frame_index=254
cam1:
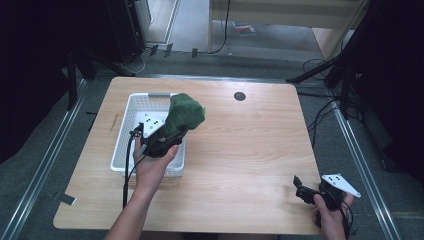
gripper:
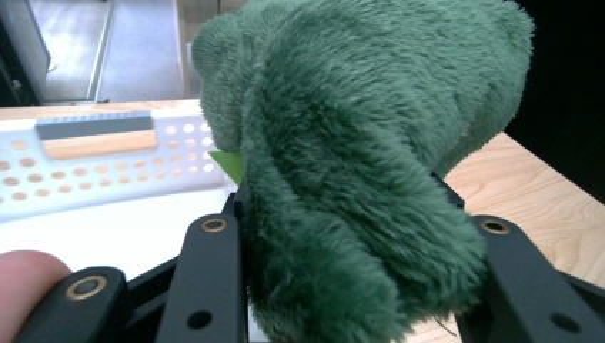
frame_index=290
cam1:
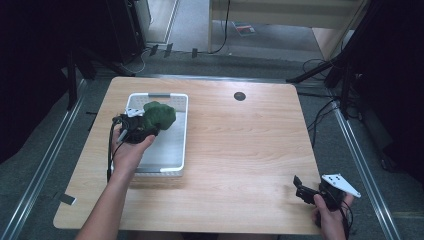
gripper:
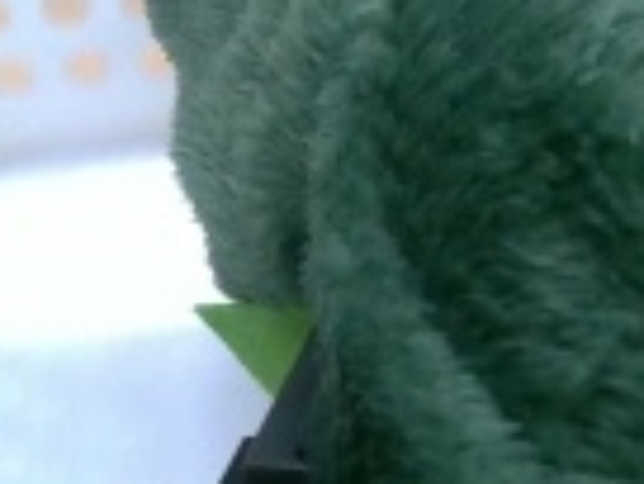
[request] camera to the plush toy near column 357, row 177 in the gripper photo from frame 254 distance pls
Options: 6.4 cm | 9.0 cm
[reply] 6.4 cm
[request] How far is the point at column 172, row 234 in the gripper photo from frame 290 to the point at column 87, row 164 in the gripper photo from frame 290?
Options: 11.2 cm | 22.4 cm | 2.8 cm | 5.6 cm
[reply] 2.8 cm
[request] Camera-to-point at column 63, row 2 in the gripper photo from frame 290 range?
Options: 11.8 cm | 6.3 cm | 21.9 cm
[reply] 21.9 cm
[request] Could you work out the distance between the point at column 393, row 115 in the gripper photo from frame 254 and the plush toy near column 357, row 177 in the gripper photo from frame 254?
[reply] 1.6 cm
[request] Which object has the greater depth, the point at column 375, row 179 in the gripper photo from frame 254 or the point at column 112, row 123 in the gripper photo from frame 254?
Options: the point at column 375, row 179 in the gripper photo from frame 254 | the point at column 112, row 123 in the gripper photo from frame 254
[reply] the point at column 112, row 123 in the gripper photo from frame 254
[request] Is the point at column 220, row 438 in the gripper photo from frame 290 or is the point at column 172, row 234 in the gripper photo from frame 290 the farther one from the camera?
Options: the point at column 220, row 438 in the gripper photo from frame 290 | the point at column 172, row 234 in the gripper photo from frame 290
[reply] the point at column 172, row 234 in the gripper photo from frame 290
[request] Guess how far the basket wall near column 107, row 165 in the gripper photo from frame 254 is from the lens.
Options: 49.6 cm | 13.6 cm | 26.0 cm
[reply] 26.0 cm
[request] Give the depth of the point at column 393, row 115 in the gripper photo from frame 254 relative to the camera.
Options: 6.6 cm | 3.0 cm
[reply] 6.6 cm
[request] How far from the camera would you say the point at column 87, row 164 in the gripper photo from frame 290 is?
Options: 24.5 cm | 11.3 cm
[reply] 24.5 cm
